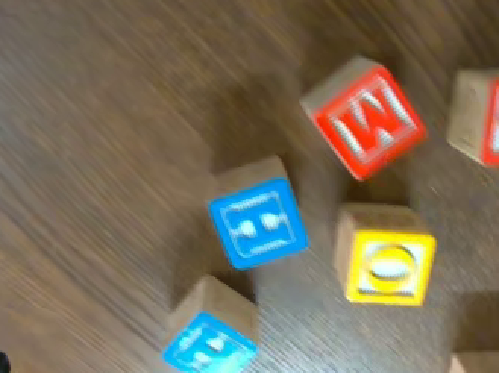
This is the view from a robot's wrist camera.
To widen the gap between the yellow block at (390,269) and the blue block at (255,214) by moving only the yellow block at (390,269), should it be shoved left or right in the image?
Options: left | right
right
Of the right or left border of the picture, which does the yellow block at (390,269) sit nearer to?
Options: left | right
right
